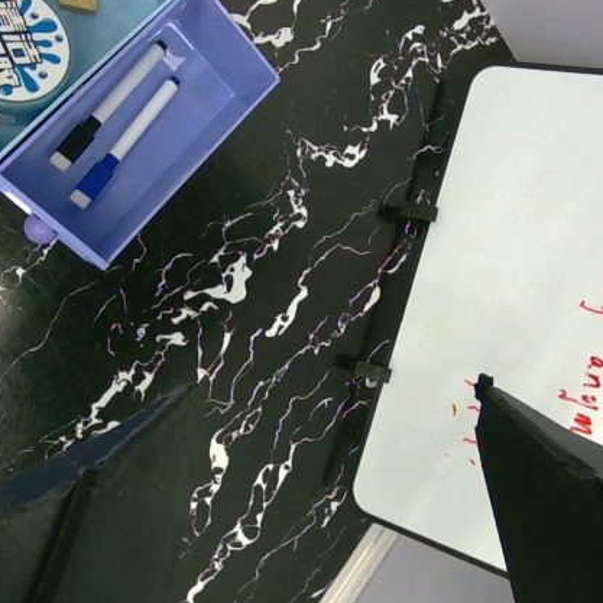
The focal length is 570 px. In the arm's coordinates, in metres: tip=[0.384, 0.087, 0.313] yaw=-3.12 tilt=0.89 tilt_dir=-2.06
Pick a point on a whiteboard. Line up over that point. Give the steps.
Whiteboard: at (554, 149)
Spot straight below the gripper: (127, 306)
Error right in the image ≈ 0.329 m
Error up in the image ≈ 0.119 m
Image right, in the arm's axes = (cos(yaw), sin(yaw)) = (cos(-3.12), sin(-3.12)) = (-1.000, -0.022)
Image up, in the arm's axes = (-sin(yaw), cos(yaw)) = (0.022, -1.000)
Move = error right · image right + error up · image up = 0.329 · (-1.000, -0.022) + 0.119 · (0.022, -1.000) = (-0.326, -0.126) m
Goal = tip + move = (0.384, 0.087) + (-0.326, -0.126) = (0.058, -0.039) m
Length of the move = √((-0.326)² + (-0.126)²) = 0.350 m
Already lined up (within 0.02 m)? 0.350 ≥ 0.02, so no
